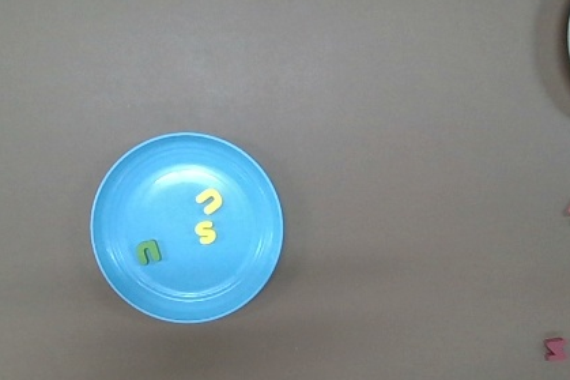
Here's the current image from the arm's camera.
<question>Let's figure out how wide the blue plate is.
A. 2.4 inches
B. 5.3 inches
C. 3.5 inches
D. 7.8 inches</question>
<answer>D</answer>
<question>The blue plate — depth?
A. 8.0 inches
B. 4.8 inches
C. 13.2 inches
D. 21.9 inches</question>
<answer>D</answer>
